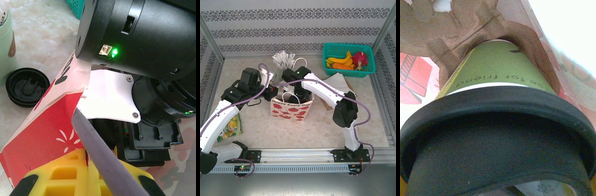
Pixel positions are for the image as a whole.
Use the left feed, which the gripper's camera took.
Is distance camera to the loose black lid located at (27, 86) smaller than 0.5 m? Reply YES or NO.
YES

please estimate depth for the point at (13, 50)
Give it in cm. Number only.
30.5

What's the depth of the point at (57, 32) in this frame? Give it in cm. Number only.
46.0

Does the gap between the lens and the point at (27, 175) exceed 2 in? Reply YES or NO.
YES

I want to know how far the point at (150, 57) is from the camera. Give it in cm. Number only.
8.3

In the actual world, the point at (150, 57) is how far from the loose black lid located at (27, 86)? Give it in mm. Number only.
321

